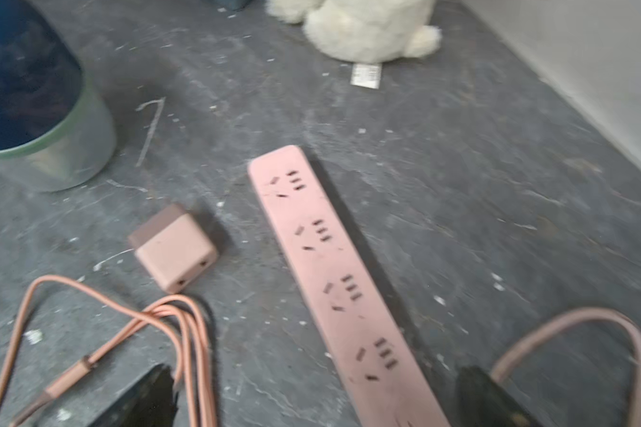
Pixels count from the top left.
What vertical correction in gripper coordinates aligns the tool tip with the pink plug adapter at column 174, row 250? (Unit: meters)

down 0.04

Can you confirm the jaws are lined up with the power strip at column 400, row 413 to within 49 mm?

No.

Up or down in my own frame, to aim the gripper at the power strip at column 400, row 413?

down

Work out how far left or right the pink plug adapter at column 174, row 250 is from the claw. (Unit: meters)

left 0.10

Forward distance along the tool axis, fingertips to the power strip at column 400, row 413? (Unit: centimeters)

6

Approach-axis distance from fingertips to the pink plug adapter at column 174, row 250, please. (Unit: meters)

0.12

